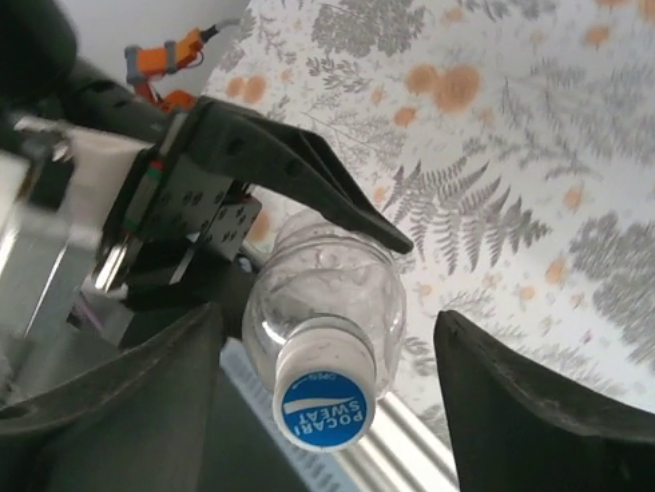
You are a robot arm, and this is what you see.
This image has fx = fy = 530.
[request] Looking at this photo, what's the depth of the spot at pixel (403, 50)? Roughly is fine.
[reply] 532 mm.
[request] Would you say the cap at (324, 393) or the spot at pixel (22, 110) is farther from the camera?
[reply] The spot at pixel (22, 110).
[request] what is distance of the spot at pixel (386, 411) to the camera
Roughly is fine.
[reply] 464 mm.
